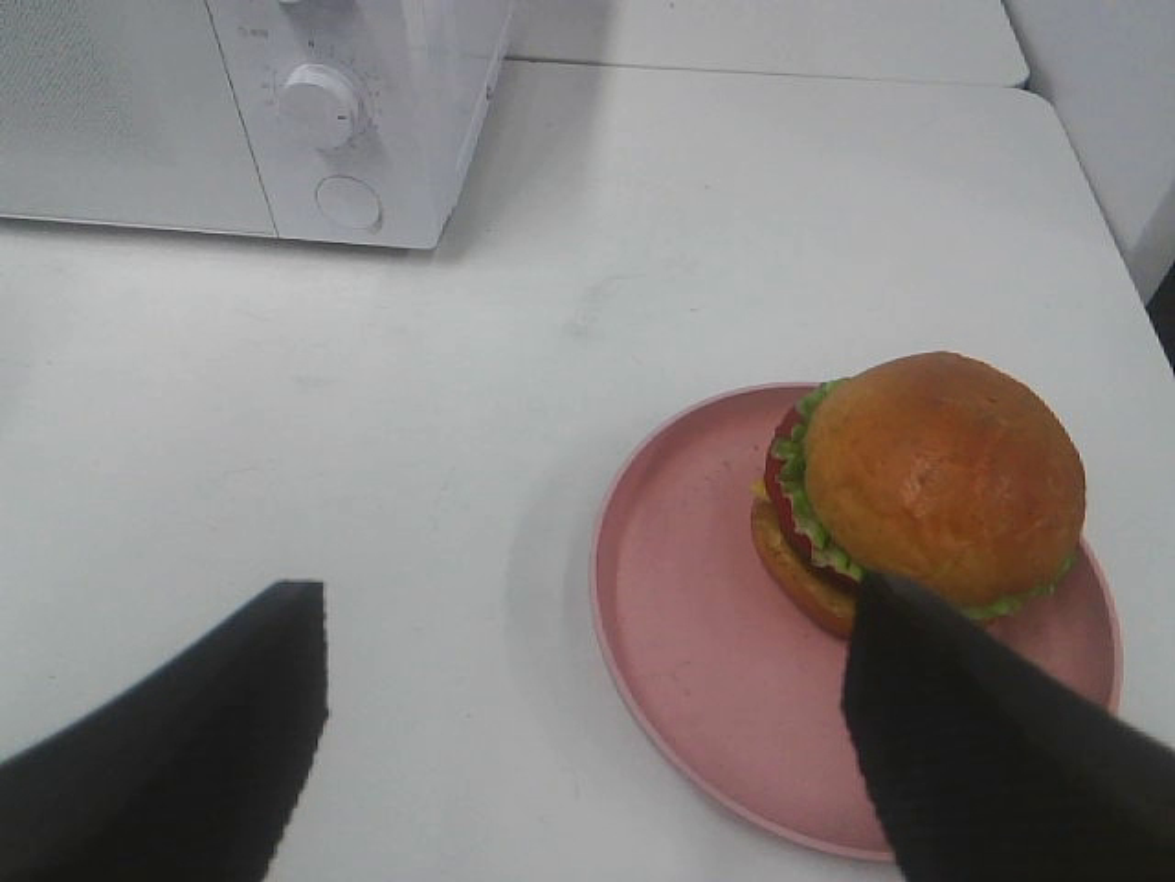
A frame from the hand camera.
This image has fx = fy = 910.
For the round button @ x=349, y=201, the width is 3.5 centimeters.
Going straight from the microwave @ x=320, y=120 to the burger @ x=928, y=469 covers 32.3 centimeters.
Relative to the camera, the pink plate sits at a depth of 37.0 centimeters.
